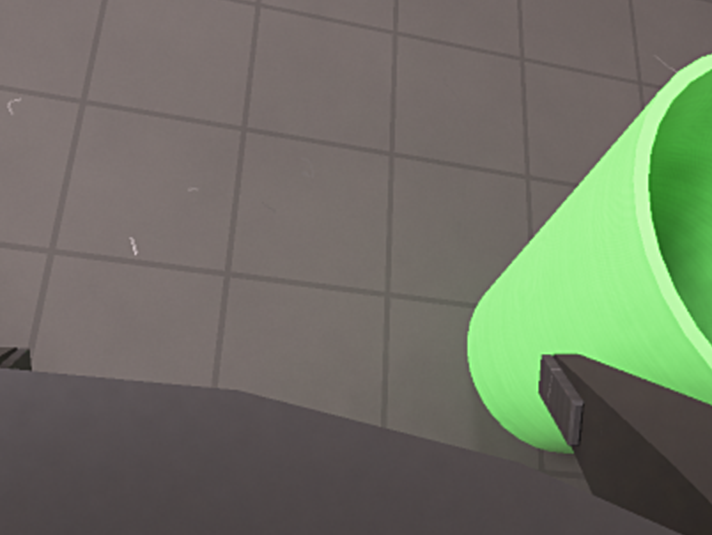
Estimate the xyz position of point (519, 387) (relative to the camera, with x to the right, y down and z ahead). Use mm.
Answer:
(44, 32, 199)

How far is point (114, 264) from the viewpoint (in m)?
0.214

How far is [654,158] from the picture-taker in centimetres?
18.6

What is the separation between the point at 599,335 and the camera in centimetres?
15.3

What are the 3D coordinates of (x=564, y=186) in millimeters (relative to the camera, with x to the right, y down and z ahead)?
(75, -29, 265)

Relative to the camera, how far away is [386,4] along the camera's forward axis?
0.272 metres

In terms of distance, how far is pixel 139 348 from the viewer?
20.8 centimetres

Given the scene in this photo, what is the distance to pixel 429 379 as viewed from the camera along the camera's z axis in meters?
0.227

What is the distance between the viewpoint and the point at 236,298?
0.721ft

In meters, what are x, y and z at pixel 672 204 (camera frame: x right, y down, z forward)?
(0.088, -0.017, 0.206)

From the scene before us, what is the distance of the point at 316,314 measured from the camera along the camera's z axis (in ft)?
0.737

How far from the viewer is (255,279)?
22.3 centimetres
